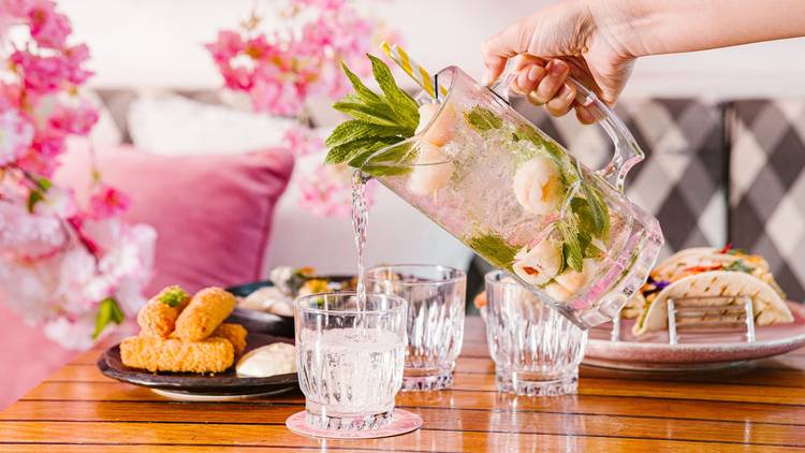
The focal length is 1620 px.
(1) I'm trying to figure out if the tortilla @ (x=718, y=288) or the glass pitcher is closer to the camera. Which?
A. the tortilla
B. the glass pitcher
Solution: B
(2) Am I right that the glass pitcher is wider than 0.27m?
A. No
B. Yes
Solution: A
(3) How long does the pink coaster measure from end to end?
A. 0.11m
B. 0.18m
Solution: A
